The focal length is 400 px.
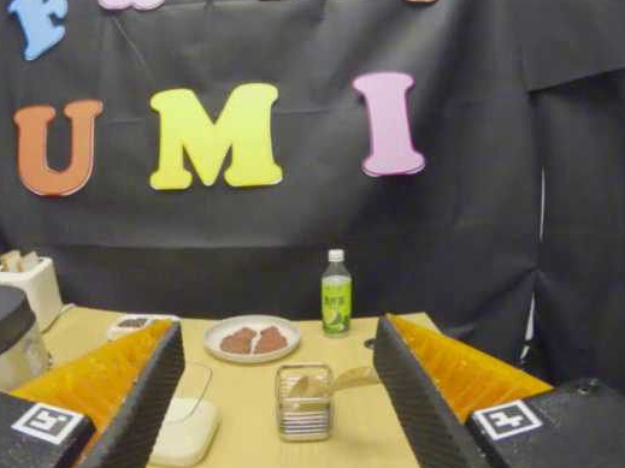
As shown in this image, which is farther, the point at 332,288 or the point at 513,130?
the point at 513,130

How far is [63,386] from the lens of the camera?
0.287 feet

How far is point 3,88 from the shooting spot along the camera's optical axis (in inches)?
33.86

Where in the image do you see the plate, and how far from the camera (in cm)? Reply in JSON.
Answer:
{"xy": [252, 354], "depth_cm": 71.0}

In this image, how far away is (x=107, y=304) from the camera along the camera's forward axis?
100.1 centimetres

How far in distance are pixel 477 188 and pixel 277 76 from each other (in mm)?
656

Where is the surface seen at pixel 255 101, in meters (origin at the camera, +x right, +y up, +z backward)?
(-0.148, 0.401, -0.967)

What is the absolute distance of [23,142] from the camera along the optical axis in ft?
2.95

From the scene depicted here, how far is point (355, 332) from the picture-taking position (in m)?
0.83

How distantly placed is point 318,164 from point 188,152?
0.35m

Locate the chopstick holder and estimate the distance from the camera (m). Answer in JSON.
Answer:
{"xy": [304, 402], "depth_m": 0.445}

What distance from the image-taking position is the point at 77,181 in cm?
94.2

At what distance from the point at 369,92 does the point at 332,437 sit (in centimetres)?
89.4

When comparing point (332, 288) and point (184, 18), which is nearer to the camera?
point (332, 288)

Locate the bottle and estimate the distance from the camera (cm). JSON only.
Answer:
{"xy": [336, 301], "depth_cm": 80.3}

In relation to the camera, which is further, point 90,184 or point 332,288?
point 90,184

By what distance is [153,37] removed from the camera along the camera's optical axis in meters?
0.90

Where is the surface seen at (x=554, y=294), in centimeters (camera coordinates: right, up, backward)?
(69.8, -22.5, -94.5)

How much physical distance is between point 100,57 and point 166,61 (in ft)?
0.72

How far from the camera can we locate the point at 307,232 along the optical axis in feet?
3.30
